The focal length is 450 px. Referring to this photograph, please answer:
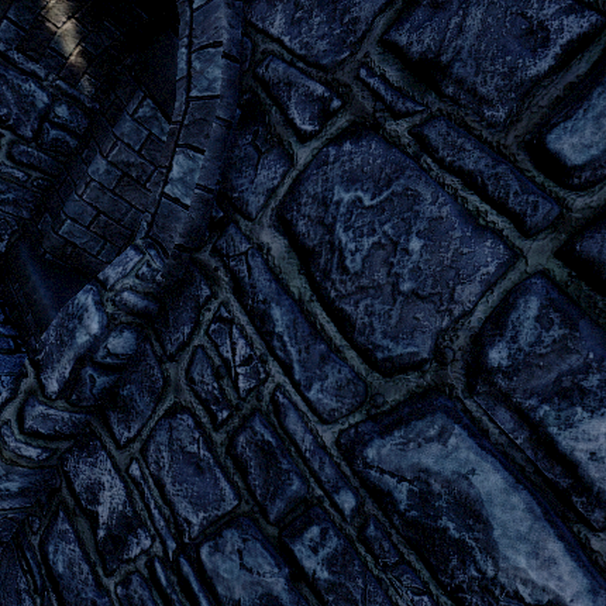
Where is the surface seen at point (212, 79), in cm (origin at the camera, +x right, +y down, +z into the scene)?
(-40, -98, 214)

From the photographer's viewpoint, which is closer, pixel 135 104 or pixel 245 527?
pixel 245 527

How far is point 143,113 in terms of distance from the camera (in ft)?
13.8

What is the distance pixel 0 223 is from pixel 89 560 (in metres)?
3.92

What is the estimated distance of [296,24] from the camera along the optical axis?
6.78 ft

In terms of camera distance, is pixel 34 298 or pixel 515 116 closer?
pixel 515 116

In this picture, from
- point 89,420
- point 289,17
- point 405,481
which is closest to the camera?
point 405,481

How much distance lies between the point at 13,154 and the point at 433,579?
4942 millimetres

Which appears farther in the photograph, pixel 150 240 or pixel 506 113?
pixel 150 240

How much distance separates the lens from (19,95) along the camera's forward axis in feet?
13.6

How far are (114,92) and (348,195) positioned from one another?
3.67m

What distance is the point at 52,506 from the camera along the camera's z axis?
2.40 meters

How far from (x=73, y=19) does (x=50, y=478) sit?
358 centimetres

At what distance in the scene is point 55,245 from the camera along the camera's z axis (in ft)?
15.1

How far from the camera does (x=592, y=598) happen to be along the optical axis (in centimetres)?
114

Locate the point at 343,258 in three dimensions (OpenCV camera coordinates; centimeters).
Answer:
(15, -16, 174)

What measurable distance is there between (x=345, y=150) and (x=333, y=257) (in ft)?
1.38

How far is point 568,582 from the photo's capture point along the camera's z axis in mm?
1176

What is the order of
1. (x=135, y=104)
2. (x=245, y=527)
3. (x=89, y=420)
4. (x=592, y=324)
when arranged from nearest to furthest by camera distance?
(x=592, y=324) < (x=245, y=527) < (x=89, y=420) < (x=135, y=104)

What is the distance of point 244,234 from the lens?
201 cm

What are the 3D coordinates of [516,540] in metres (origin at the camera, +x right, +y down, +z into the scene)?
(0.63, 0.70, 1.26)

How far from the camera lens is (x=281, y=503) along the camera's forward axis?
5.51 ft

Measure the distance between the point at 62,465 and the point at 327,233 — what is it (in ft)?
6.38
